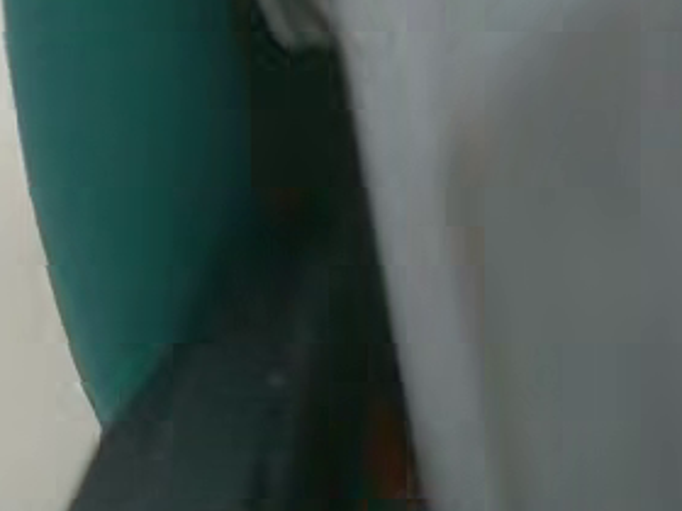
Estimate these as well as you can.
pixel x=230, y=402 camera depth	7 cm.
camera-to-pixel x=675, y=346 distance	6 cm.
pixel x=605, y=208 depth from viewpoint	6 cm.
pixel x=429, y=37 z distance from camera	6 cm.
